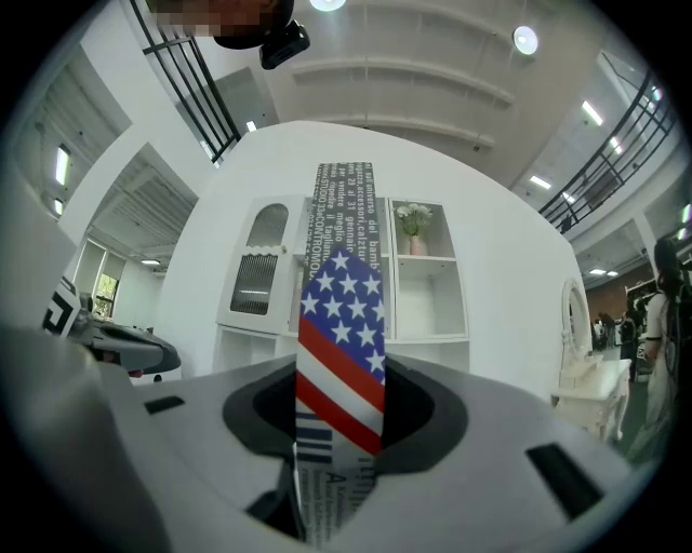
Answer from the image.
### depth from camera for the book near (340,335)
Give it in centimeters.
8.0 cm.

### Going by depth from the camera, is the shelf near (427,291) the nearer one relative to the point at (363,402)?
No.

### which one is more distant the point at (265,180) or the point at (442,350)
The point at (265,180).

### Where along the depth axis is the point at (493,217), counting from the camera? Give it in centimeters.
92.3 cm.

